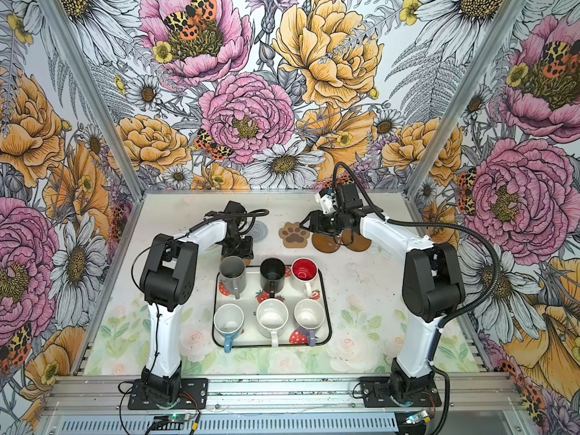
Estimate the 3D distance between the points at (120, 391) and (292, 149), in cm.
94.9
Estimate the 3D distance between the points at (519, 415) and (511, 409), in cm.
2.0
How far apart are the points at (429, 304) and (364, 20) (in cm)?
77.4
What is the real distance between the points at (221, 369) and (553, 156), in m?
0.987
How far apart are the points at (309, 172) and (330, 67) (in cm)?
42.5
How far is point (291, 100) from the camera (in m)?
0.984
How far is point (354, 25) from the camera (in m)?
0.814
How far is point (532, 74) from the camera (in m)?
0.719
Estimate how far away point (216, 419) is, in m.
0.716
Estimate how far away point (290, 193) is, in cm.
130.9
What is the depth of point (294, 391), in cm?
76.7
